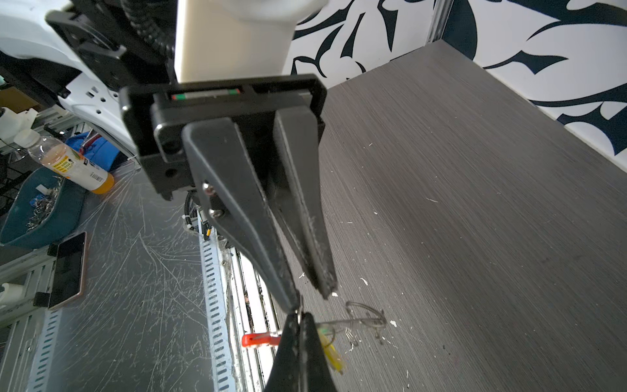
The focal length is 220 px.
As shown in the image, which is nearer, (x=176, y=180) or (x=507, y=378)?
(x=176, y=180)

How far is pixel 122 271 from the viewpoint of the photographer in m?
0.508

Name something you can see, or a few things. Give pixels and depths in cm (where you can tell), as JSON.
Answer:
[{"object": "yellowish key", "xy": [334, 356], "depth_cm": 36.4}, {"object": "keyring", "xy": [366, 315]}]

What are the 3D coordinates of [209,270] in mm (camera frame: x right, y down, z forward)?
(-191, 145, 471)

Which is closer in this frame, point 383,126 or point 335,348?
point 335,348

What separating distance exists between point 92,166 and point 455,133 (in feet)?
3.084

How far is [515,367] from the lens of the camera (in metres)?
0.318

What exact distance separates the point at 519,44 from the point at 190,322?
94.3cm

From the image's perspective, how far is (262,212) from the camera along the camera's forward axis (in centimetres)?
9.1

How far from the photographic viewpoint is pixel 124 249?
0.537 m

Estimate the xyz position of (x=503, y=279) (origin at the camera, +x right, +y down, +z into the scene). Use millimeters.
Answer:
(346, 127, 369)

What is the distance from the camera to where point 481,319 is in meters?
0.349

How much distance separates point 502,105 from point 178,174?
72.2 cm

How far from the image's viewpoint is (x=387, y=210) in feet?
1.517

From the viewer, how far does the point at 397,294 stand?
15.27 inches

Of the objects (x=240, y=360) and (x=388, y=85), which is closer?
(x=240, y=360)

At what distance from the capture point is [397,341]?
35.7 cm

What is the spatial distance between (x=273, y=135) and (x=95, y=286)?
2.085 feet
